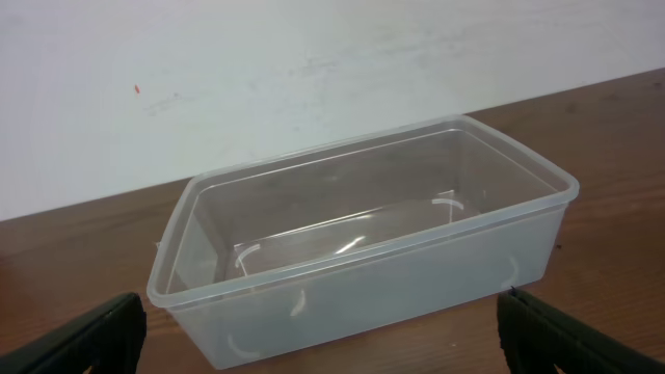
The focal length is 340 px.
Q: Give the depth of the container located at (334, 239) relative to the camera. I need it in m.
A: Looks like 0.391 m.
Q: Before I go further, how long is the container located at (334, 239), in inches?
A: My estimate is 12.4 in.
